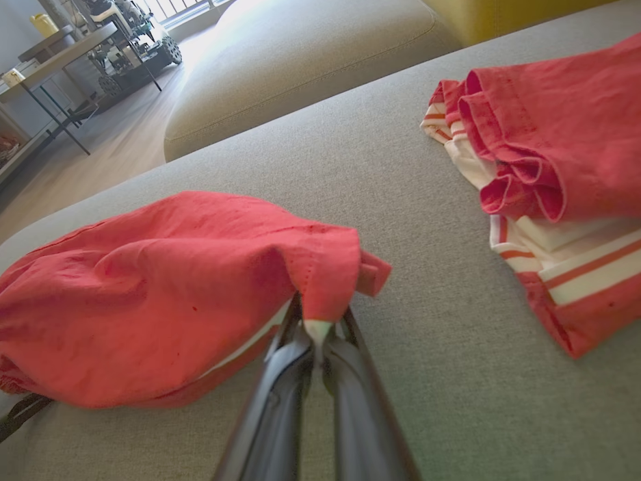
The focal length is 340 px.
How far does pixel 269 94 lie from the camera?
0.572 m

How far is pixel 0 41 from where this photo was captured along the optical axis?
7.013 ft

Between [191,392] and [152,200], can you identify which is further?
[152,200]

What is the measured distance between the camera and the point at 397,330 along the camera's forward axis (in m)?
0.170

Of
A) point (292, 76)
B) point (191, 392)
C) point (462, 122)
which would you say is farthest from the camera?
point (292, 76)

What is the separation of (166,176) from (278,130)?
0.472ft

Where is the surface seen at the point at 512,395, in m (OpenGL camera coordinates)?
(0.078, -0.063, -0.139)

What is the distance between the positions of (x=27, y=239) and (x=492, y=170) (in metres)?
0.564

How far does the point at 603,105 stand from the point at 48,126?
2836mm

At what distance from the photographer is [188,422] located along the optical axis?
18.2 centimetres

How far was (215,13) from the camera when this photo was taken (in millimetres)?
3016

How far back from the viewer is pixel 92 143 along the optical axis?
1989mm

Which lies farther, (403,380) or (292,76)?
(292,76)

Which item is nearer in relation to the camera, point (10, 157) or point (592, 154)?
point (592, 154)

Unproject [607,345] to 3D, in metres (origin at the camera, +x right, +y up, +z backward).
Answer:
(0.115, -0.042, -0.136)

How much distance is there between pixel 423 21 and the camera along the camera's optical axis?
1.803 ft

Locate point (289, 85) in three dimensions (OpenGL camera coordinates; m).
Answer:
(-0.051, 0.257, -0.566)

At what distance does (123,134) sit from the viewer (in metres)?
1.859

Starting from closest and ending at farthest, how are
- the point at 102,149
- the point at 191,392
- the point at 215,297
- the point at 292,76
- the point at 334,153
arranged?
the point at 215,297 → the point at 191,392 → the point at 334,153 → the point at 292,76 → the point at 102,149

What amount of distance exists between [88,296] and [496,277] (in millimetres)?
222

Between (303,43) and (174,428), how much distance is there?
633 mm

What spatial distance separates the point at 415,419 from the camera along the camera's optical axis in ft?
0.479

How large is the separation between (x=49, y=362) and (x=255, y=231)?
6.01 inches
